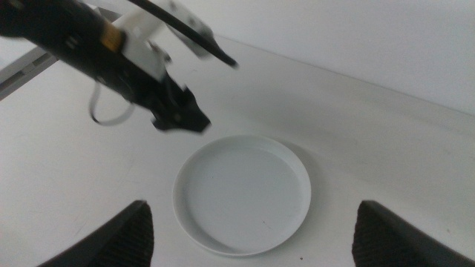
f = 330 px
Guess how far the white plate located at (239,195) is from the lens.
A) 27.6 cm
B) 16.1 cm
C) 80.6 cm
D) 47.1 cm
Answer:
D
